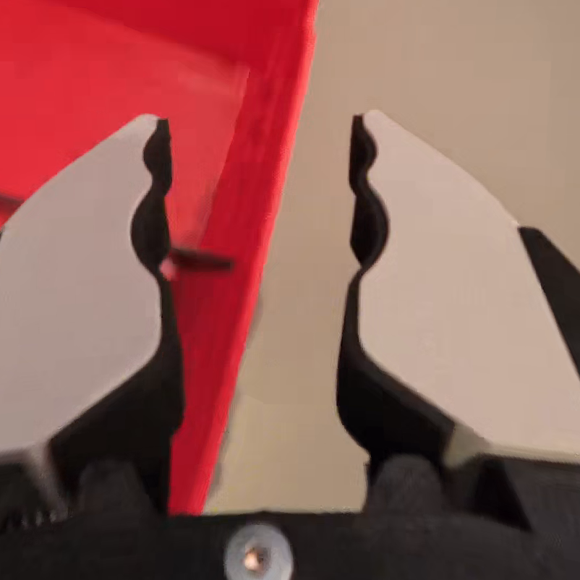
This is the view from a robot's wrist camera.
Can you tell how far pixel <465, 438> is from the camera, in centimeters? Approximately 7.0cm.
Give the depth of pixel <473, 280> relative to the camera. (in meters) About 0.087m from the camera.
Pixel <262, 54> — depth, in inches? I'd estimate 12.6in.
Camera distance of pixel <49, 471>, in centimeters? 6.9cm.
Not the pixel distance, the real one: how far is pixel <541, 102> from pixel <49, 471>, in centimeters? 42.8cm or so.
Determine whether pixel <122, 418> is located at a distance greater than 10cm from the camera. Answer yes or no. no
